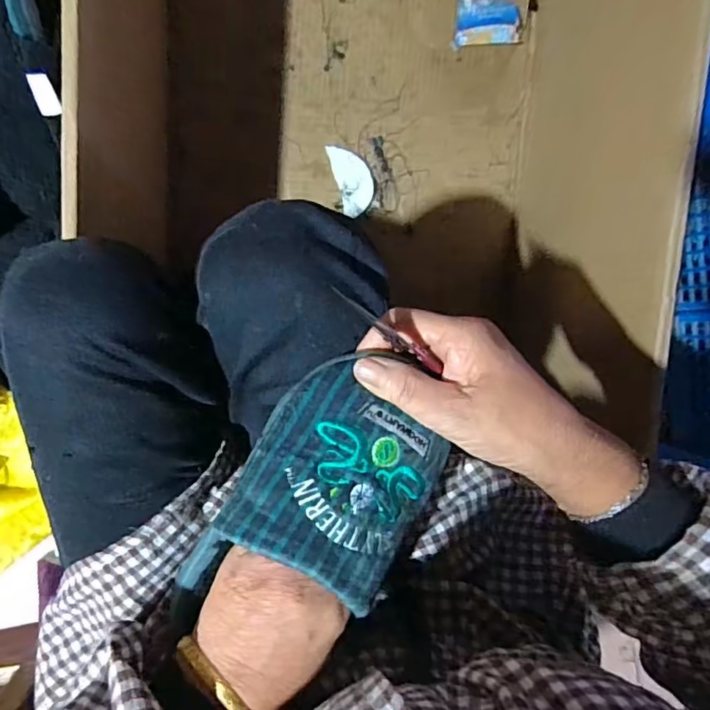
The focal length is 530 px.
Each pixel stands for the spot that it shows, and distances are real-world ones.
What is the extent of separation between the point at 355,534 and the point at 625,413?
1.147 ft

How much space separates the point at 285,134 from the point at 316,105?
0.174 feet

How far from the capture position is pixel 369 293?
12.78 inches

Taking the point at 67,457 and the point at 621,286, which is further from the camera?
the point at 621,286

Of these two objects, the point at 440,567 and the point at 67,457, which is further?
the point at 440,567

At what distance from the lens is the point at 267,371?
1.020 feet

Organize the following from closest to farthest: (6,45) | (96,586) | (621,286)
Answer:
(96,586) → (6,45) → (621,286)

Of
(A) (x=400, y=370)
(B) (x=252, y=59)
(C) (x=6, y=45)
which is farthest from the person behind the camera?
(B) (x=252, y=59)

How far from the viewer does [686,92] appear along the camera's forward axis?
0.49m

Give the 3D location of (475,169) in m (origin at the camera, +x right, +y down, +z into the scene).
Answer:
(0.153, -0.239, 0.761)

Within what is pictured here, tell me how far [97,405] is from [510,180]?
643mm

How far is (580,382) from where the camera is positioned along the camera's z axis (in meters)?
0.56

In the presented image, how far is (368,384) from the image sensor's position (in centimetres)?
27.4

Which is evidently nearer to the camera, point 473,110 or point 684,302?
point 684,302

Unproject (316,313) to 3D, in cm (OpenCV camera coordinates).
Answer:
(-2.2, -2.1, 30.0)

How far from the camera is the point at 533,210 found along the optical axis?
72.3cm

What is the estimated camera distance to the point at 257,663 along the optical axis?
9.73 inches

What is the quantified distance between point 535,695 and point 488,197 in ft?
2.12

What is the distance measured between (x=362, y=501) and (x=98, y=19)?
435mm

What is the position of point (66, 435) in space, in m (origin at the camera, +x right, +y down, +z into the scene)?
(-0.160, 0.045, 0.277)

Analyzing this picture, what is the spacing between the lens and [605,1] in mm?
632

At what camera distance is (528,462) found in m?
0.27

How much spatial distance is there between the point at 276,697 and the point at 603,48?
0.68 meters
